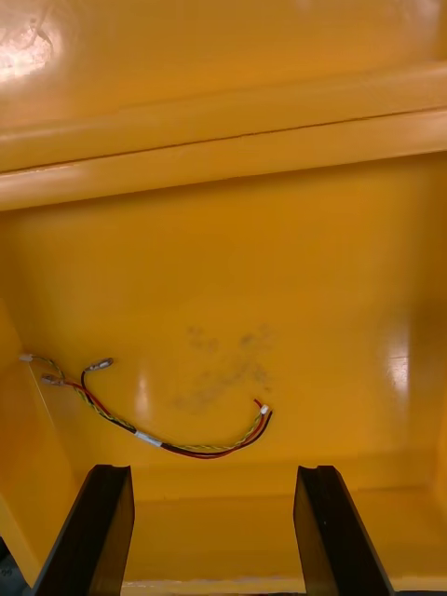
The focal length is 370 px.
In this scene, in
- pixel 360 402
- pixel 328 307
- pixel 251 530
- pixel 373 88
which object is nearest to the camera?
pixel 373 88

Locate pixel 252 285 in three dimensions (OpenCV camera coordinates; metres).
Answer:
(0.024, -0.008, 0.234)

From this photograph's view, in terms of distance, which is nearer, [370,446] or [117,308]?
[117,308]

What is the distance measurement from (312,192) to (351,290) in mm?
68

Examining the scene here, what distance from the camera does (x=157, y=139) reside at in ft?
0.47

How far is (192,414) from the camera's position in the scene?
278 mm

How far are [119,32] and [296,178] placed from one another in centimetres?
11.7

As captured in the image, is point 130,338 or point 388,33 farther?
point 130,338

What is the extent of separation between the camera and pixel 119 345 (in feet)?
0.84

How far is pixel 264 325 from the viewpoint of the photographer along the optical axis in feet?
0.81

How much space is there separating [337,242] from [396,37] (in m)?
0.10

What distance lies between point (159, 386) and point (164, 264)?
9.4cm

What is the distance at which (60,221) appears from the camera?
22.2cm

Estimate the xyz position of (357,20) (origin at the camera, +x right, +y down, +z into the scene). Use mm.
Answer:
(68, -134, 175)

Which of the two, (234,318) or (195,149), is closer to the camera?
(195,149)

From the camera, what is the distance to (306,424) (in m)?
0.28

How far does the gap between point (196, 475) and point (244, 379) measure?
106mm

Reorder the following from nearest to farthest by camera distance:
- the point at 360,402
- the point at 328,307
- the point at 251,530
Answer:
the point at 328,307, the point at 360,402, the point at 251,530

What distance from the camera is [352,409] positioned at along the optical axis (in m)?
0.27

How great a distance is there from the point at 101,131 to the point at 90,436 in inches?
9.37

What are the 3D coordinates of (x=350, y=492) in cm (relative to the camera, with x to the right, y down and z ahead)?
(11.3, 16.3, 30.5)

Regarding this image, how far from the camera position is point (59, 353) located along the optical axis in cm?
26.1

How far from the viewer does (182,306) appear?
9.53 inches
